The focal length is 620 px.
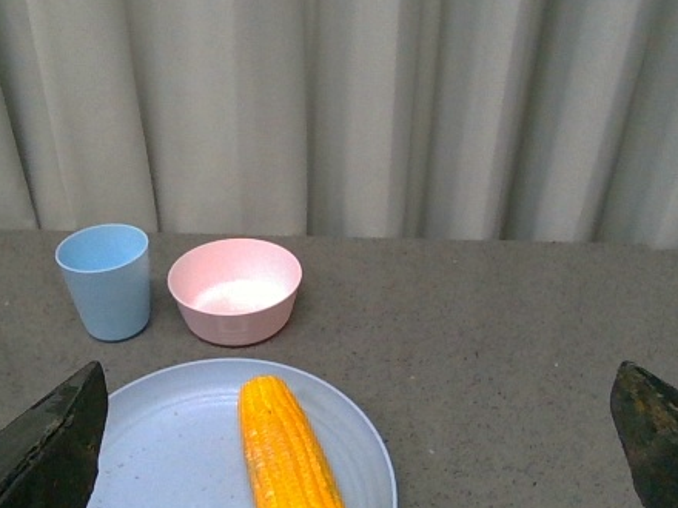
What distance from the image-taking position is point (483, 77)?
0.622 m

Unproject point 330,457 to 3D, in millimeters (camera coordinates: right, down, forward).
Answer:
(-6, 138, 419)

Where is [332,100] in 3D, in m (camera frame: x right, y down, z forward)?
(-0.008, -0.162, 0.644)

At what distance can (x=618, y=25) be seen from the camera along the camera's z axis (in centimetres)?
58.5

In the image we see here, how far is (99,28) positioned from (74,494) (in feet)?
1.864

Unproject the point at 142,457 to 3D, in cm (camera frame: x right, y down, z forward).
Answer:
(-13.7, 14.2, 42.0)

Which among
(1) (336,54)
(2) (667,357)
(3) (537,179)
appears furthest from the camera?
(3) (537,179)

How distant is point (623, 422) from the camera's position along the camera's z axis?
0.330ft

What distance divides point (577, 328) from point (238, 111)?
38.1cm

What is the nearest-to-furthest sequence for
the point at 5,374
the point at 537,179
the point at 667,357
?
the point at 5,374
the point at 667,357
the point at 537,179

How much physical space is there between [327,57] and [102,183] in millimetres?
278

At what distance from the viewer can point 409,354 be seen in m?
0.530

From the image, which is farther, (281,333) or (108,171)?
(108,171)

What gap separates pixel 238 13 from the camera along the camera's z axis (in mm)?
555

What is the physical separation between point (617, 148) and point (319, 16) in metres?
0.352

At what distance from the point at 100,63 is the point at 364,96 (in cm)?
26.2

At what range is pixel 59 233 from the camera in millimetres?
683

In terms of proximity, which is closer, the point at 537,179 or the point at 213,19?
the point at 213,19

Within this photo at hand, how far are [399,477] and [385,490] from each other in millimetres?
41

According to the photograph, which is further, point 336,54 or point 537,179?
point 537,179

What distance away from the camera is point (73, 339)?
0.531 metres

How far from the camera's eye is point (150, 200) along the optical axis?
681 millimetres

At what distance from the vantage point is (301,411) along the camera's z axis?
1.392 feet
